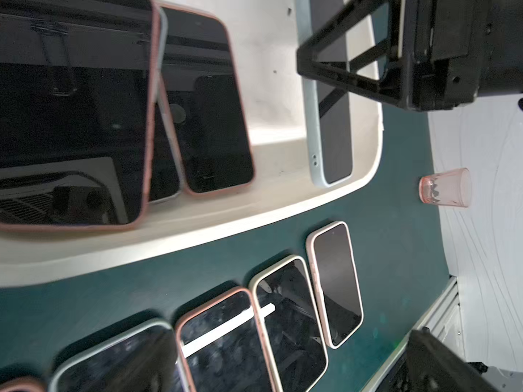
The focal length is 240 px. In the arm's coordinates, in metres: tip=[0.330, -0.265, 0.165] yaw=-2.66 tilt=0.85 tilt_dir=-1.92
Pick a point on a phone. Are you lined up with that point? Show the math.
Phone: at (329, 244)
Where the gripper would land if lowered straight down: (179, 279)
Gap right in the picture ≈ 0.186 m
Gap up in the picture ≈ 0.020 m
Picture right, in the arm's axes = (cos(yaw), sin(yaw)) = (cos(-2.66), sin(-2.66)) = (-0.886, -0.463)
Picture up, in the arm's axes = (-sin(yaw), cos(yaw)) = (0.463, -0.886)
Move = gap right × picture right + gap up × picture up = 0.186 × (-0.886, -0.463) + 0.020 × (0.463, -0.886) = (-0.156, -0.104) m
Goal = tip + move = (0.330, -0.265) + (-0.156, -0.104) = (0.174, -0.369) m
Length of the move = √((-0.156)² + (-0.104)²) = 0.187 m
Lined up (within 0.02 m)? 0.187 ≥ 0.02, so no
